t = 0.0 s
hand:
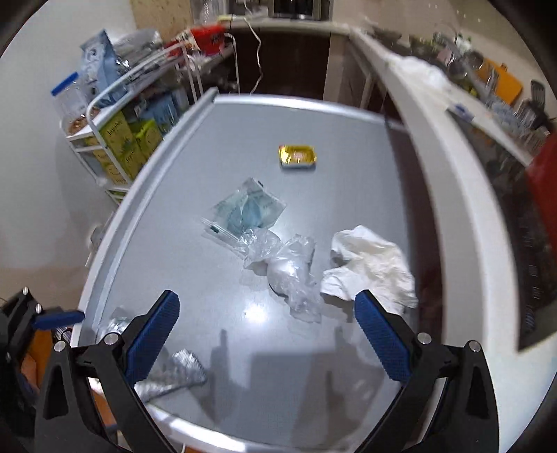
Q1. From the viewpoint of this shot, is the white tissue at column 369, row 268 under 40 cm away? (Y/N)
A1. Y

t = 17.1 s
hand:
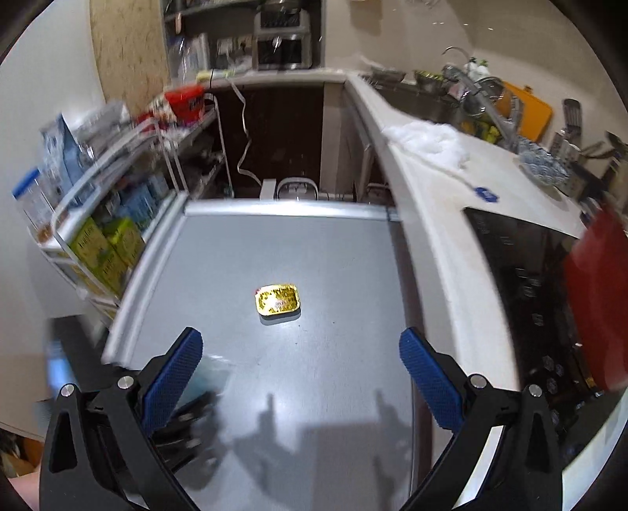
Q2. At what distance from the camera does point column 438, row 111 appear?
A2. around 77.6 cm

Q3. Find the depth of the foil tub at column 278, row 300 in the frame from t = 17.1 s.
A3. around 27.1 cm

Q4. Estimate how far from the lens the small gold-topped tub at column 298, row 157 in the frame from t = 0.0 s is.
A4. around 26.9 cm

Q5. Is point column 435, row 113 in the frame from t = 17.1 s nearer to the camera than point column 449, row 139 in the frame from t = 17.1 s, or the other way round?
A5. point column 449, row 139 in the frame from t = 17.1 s

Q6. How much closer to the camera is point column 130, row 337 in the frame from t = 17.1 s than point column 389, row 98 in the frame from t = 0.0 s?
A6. 4.2 cm

